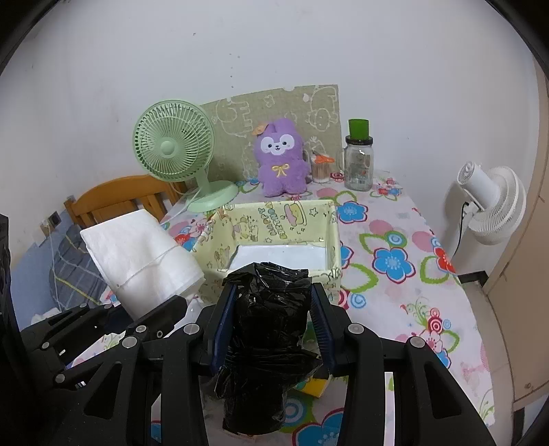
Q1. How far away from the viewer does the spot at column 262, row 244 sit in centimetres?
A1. Maybe 39.6 centimetres.

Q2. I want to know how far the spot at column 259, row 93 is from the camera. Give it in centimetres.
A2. The depth is 52.1 centimetres.

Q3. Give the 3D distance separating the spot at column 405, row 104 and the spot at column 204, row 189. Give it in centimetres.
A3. Somewhere around 68.5 centimetres.

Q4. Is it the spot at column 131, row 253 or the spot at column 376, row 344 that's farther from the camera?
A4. The spot at column 131, row 253, by depth.

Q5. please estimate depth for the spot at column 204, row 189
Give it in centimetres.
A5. Looks like 60.4 centimetres.

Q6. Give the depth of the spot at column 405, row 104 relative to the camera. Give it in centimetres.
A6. About 46.3 centimetres.

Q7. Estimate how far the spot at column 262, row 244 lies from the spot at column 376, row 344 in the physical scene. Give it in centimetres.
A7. Roughly 33.8 centimetres in a straight line.

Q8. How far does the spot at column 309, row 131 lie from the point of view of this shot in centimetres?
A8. Depth: 58.0 centimetres.

